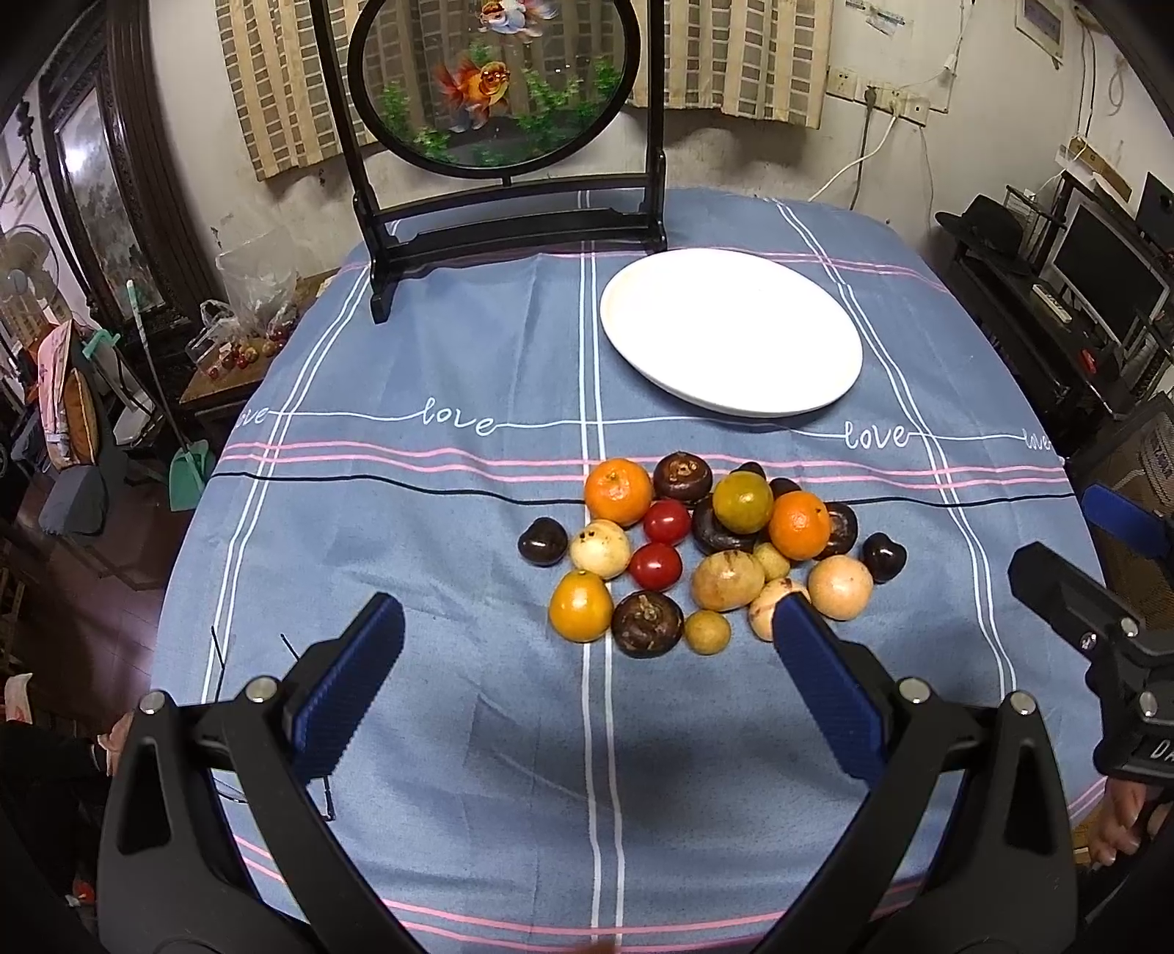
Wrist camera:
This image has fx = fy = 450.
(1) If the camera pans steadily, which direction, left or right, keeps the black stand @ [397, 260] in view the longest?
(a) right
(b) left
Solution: b
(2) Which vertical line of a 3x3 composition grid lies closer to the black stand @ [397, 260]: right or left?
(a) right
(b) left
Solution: b
